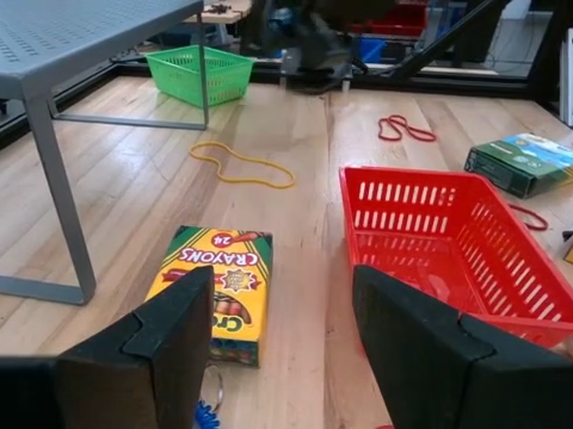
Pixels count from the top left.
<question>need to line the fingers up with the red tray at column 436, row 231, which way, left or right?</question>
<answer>I'd say right.</answer>
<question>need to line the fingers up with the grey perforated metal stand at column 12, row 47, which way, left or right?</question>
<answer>I'd say left.</answer>
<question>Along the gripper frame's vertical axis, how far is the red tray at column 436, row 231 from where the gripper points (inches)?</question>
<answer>The TCP, moving up or down in the end effector's frame to center on the red tray at column 436, row 231, needs to go 2.6in down.</answer>
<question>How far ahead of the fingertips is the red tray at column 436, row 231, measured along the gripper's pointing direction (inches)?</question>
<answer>About 8.0in, forward only.</answer>
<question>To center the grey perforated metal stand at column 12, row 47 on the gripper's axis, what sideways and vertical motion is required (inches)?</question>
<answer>Move the gripper 5.9in to the left and 2.9in up.</answer>
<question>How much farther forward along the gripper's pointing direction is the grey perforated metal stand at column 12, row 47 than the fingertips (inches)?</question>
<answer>That'd be 5.7in.</answer>
